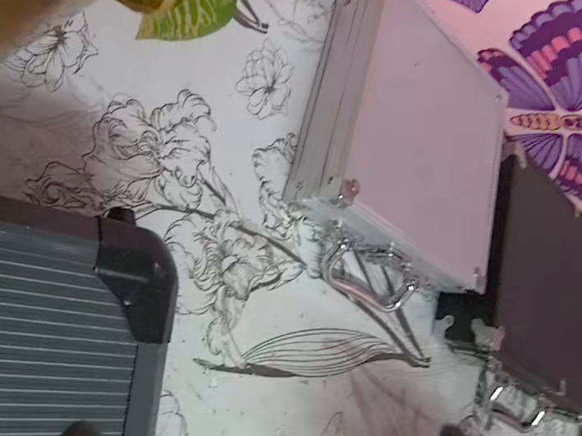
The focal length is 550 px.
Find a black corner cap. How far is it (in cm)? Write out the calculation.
Pixel: (134, 263)
Edges: (104, 216), (171, 328)
Apparent size = √((171 − 104)² + (328 − 216)²) = 131 px
Actual size ≈ 6.0 cm
Depth = focal length × actual size / apparent size = 550 × 6.0 / 131 = 25.2 cm
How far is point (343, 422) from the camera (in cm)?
45.6
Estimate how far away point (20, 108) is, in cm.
32.8
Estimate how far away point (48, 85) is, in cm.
33.9
